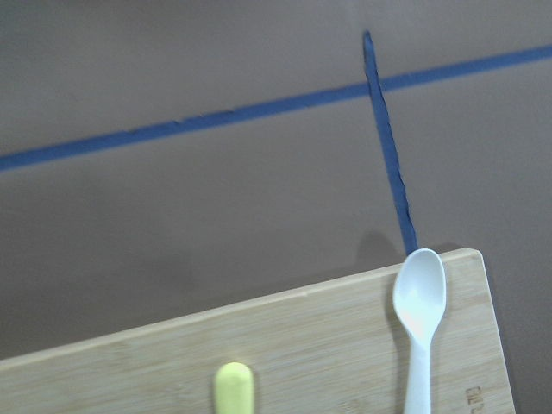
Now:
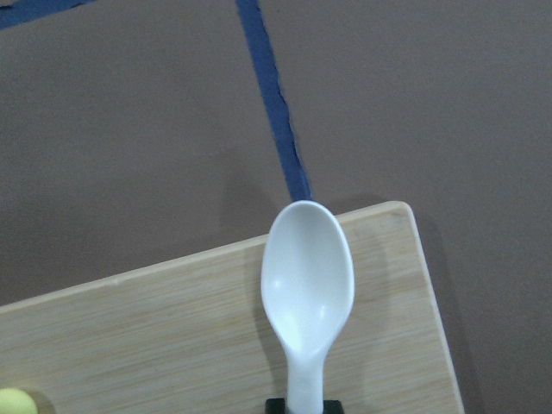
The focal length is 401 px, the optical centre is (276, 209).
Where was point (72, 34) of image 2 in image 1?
[269, 130]
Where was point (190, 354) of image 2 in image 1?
[348, 341]
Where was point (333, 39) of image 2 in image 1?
[432, 146]
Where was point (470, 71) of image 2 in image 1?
[511, 171]
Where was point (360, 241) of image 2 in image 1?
[453, 273]
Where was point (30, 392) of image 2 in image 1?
[247, 365]
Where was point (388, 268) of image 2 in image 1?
[467, 290]
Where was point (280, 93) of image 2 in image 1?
[400, 177]
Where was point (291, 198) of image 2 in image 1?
[405, 244]
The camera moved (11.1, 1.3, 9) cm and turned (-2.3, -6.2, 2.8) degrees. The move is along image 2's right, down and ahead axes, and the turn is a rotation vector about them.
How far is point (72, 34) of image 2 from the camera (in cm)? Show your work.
Same point in image 1: (269, 130)
Lens distortion: small
Corrected for the turn = (269, 130) rotated by (2.3, 6.2, -2.8) degrees = (308, 112)
Disparity in x = 308 − 72 = 236 px
Pixels from centre = 308 − 276 = 32 px
Depth = (focal length × move right − pixels from centre × move ahead) ÷ disparity = (401 × 11.1 − 32 × 9) ÷ 236 = (4451.1 − 288) ÷ 236 = 4163.1 ÷ 236 = 17.6 cm
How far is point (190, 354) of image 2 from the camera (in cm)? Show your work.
Same point in image 1: (348, 341)
Lens distortion: small
Corrected for the turn = (348, 341) rotated by (2.3, 6.2, -2.8) degrees = (399, 322)
Disparity in x = 399 − 190 = 209 px
Pixels from centre = 399 − 276 = 123 px
Depth = (focal length × move right − pixels from centre × move ahead) ÷ disparity = (401 × 11.1 − 123 × 9) ÷ 209 = (4451.1 − 1107) ÷ 209 = 3344.1 ÷ 209 = 16.0 cm
